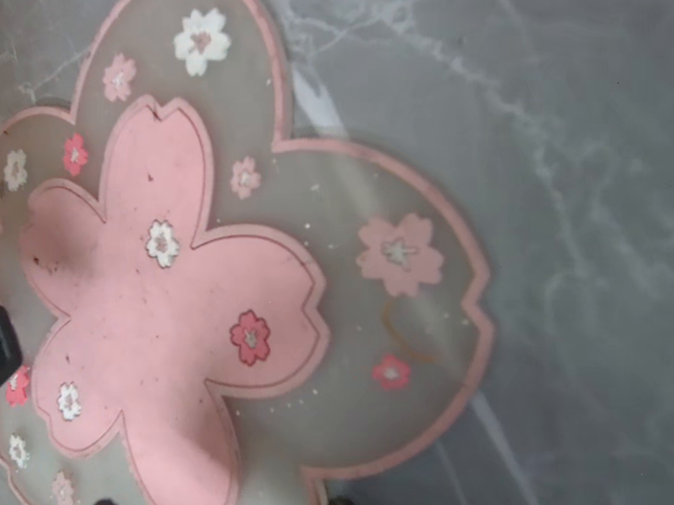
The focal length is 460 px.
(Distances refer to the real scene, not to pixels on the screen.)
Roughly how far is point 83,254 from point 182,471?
2.41 inches

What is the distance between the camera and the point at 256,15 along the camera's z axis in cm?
10.1

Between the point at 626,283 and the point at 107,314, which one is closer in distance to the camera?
the point at 626,283

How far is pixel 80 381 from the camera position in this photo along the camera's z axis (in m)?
0.120

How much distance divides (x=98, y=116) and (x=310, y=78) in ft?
0.201

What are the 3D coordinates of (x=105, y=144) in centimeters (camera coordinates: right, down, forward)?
(-6.2, -2.8, 11.5)

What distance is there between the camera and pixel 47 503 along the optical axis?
0.128 m

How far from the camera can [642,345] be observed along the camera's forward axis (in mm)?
84

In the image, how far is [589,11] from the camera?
0.085 meters

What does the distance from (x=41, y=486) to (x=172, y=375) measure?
6.9 cm

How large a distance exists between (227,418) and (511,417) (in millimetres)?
57

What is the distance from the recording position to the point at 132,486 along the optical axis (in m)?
0.115

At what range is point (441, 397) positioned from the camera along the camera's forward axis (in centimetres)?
9.2

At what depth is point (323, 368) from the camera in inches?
3.88

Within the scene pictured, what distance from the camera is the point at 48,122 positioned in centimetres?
12.3

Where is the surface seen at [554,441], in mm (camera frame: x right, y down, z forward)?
(34, 29, 88)

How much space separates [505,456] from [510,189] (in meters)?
0.043

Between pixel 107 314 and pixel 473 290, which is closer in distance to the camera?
pixel 473 290

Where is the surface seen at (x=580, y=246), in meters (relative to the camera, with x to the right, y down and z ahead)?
(0.037, -0.001, 0.086)

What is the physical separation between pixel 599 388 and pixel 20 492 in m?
0.161
